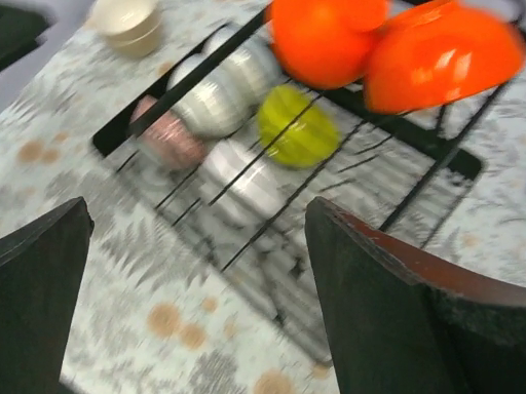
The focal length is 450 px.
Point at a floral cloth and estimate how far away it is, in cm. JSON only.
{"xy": [171, 337], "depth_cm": 51.5}
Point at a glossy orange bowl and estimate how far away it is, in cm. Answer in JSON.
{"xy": [449, 50], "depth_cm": 30.2}
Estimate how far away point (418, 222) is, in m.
0.523
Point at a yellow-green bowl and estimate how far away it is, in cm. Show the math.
Position in the image: (307, 143)
Endpoints: (263, 104), (323, 158)
Size in pixels = √((323 - 263)² + (158 - 104)²) = 81 px
Actual size ≈ 9.7 cm
Distance from the camera = focal length · actual size / size in pixels = 450 · 9.7 / 81 = 53.9 cm
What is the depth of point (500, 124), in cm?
57.0
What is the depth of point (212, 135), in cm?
58.6
